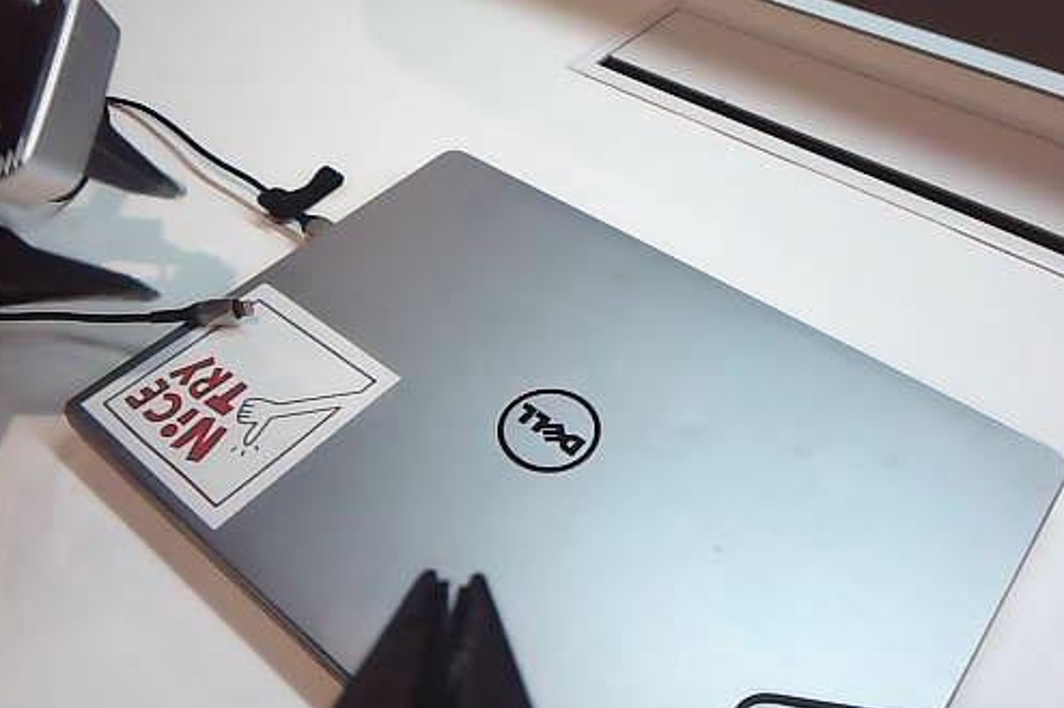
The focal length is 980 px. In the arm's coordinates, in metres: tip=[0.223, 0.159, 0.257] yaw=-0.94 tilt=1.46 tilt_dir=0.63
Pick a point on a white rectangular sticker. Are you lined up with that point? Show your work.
White rectangular sticker: pixel (231, 401)
Spot straight below the gripper: below the picture
Offset right in the picture ~ -0.118 m
Offset up in the picture ~ 0.216 m
Picture right, in the arm's axes = (cos(yaw), sin(yaw)) = (cos(-0.94), sin(-0.94)) = (0.590, -0.808)
Picture up, in the arm's axes = (-sin(yaw), cos(yaw)) = (0.808, 0.590)
Move = offset right * picture right + offset up * picture up = -0.118 * (0.590, -0.808) + 0.216 * (0.808, 0.590) = (0.105, 0.223) m
New position = tip + move = (0.223, 0.159) + (0.105, 0.223) = (0.328, 0.382) m
Distance to move = sqrt(0.105**2 + 0.223**2) = 0.246 m
Lined up (within 0.02 m)? 0.246 >= 0.02, so no
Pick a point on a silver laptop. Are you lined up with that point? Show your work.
Silver laptop: pixel (711, 506)
Spot straight below the gripper: below the picture
Offset right in the picture ~ 0.070 m
Offset up in the picture ~ 0.171 m
Picture right, in the arm's axes = (cos(yaw), sin(yaw)) = (cos(-0.94), sin(-0.94)) = (0.590, -0.808)
Picture up, in the arm's axes = (-sin(yaw), cos(yaw)) = (0.808, 0.590)
Move = offset right * picture right + offset up * picture up = 0.070 * (0.590, -0.808) + 0.171 * (0.808, 0.590) = (0.179, 0.044) m
New position = tip + move = (0.223, 0.159) + (0.179, 0.044) = (0.402, 0.203) m
Distance to move = sqrt(0.179**2 + 0.044**2) = 0.184 m
Lined up (within 0.02 m)? 0.184 >= 0.02, so no
